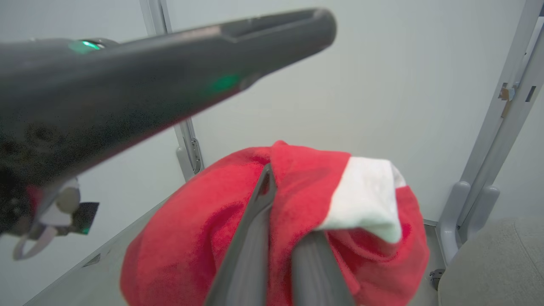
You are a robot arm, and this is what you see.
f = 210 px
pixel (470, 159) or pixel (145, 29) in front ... pixel (470, 159)
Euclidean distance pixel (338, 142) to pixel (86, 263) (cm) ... 81
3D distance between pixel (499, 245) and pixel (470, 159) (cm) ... 30
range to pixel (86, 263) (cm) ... 56
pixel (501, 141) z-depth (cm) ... 47
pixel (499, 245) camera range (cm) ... 29
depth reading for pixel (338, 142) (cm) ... 64
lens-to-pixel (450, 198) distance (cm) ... 56
